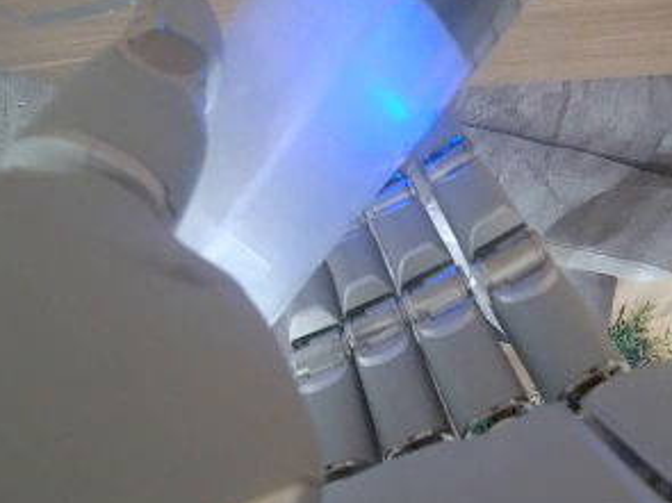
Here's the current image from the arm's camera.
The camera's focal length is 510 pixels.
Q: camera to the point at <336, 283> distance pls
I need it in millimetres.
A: 129
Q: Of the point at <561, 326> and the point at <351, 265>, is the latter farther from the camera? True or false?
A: True.
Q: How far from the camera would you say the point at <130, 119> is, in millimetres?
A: 82
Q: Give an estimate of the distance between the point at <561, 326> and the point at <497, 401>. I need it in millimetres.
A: 19
